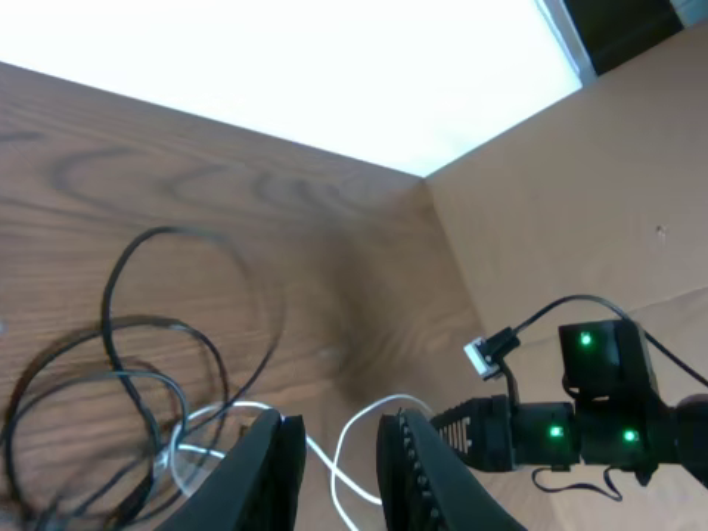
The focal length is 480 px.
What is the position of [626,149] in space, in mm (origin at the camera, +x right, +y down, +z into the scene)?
(485, -206, 860)

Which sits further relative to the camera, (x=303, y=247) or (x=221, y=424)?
(x=303, y=247)

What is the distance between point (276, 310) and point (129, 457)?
22.6 centimetres

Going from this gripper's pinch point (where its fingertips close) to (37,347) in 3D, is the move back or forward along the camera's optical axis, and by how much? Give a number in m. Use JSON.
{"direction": "forward", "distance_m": 0.235}

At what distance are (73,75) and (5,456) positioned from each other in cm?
32.8

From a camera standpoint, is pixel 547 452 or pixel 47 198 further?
pixel 547 452

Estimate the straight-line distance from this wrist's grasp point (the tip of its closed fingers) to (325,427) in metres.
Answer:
0.460

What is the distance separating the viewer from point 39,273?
1.148 feet

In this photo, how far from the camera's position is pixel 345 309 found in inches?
25.57

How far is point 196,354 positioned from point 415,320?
436 millimetres

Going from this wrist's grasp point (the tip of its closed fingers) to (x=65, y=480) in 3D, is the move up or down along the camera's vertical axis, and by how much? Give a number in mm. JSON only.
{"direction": "down", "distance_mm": 110}

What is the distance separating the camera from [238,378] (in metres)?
0.461

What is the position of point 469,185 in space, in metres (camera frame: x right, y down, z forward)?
(0.243, -0.170, 1.018)

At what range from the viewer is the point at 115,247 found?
0.410 meters

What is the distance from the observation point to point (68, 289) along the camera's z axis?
363 mm

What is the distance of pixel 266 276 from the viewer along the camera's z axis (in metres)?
0.550

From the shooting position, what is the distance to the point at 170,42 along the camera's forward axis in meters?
0.435

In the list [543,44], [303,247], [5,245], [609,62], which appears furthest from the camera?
[609,62]

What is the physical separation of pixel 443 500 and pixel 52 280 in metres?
0.381

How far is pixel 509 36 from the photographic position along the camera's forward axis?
2.109 ft

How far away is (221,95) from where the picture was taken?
54.0 centimetres

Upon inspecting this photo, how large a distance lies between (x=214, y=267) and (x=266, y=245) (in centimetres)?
9.1

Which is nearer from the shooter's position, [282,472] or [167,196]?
[282,472]

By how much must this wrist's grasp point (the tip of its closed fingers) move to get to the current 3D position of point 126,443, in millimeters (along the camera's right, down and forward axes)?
(-168, 100, 259)

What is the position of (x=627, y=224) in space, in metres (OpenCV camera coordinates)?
(0.488, -0.072, 0.862)

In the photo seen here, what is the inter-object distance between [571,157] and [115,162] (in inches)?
31.24

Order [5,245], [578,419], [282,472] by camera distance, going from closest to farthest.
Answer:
[282,472]
[5,245]
[578,419]
